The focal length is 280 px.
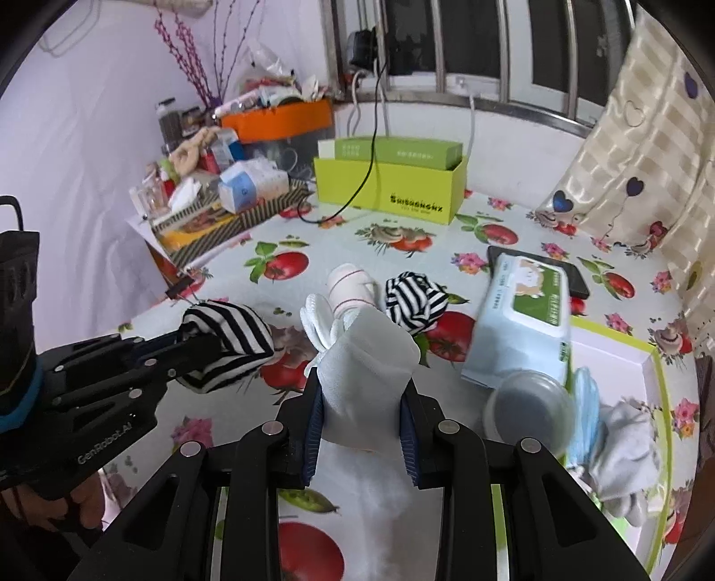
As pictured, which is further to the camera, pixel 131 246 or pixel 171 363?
pixel 131 246

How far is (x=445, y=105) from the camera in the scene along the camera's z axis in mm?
447

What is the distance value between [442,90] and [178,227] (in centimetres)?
67.7

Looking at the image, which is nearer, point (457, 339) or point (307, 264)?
point (457, 339)

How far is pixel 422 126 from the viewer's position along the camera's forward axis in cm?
50.5

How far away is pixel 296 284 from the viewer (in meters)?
0.348

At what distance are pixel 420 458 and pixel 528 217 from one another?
55.6cm

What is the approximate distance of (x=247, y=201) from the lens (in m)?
0.509

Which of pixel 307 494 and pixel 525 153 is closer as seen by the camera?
pixel 307 494

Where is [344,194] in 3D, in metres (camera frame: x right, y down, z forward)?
(-0.024, -0.209, 0.496)

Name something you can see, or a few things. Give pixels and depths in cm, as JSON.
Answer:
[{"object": "white sock", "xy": [368, 371], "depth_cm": 10.0}, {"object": "white roll", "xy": [349, 286], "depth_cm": 26.9}]

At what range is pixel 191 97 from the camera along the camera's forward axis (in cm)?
68.3

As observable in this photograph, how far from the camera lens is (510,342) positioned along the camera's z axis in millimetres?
191

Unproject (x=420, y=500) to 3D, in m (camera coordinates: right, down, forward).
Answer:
(0.046, 0.144, 0.160)

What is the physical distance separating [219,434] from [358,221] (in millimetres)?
384

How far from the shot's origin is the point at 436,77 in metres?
0.422

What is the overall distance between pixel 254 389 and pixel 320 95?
65.1 cm

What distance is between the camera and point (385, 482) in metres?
0.174
